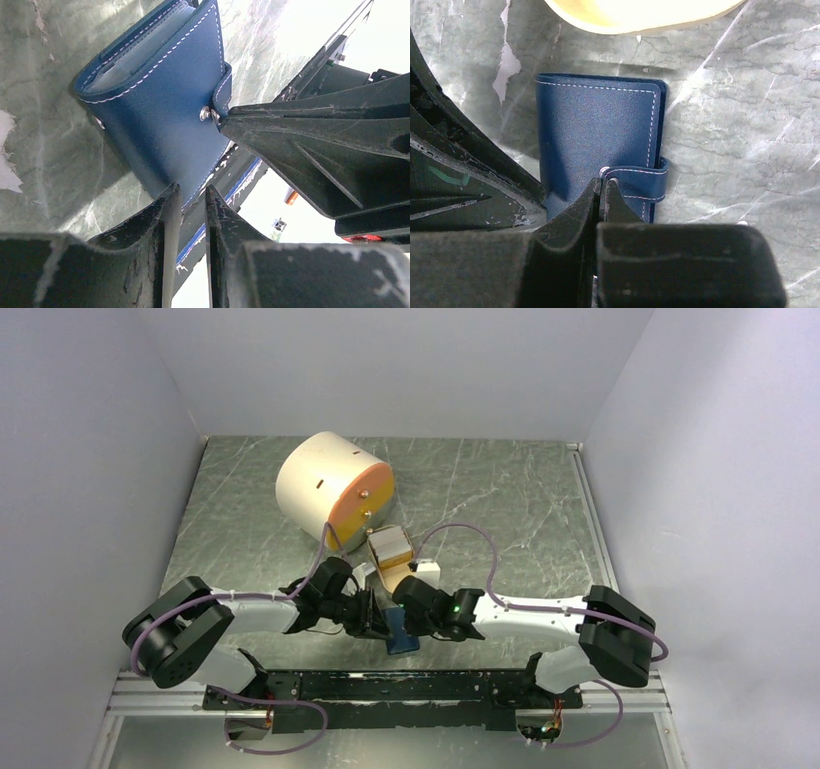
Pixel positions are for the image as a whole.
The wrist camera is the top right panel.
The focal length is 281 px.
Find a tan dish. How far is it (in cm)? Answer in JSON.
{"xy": [639, 13], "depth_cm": 14.2}
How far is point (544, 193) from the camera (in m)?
0.172
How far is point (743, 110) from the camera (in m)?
0.147
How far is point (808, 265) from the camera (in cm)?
16.3
